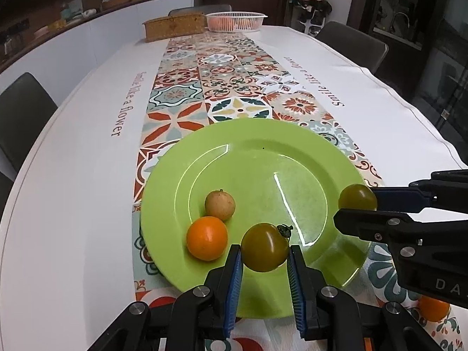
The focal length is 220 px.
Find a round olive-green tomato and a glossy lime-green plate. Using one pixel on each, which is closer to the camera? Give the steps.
Round olive-green tomato: pixel (264, 247), depth ≈ 10.9 cm
Glossy lime-green plate: pixel (267, 154), depth ≈ 24.1 cm
Depths: 10.9 < 24.1
Closer: round olive-green tomato
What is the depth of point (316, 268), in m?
0.161
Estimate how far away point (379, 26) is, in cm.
142.0
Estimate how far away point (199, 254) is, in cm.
14.7
